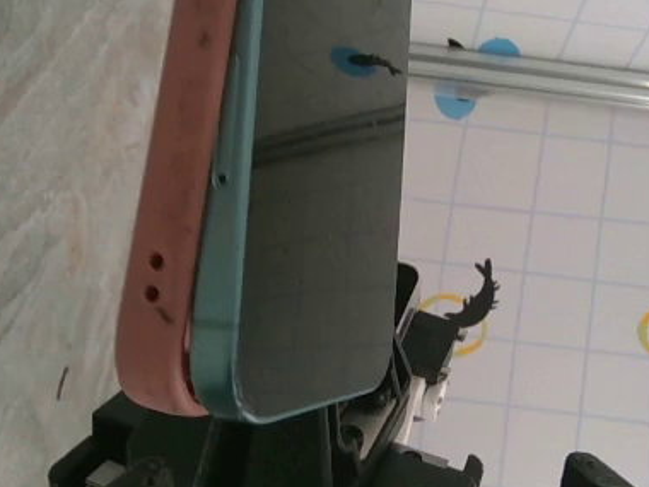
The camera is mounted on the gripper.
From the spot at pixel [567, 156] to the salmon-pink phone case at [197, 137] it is 70.7 centimeters.
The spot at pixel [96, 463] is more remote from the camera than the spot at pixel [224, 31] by 7.6 centimeters.
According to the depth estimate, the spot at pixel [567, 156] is 73.6 centimeters from the camera.
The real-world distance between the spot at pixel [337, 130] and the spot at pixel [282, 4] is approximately 2.3 centimeters.
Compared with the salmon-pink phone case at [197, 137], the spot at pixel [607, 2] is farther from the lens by 52.8 centimeters.
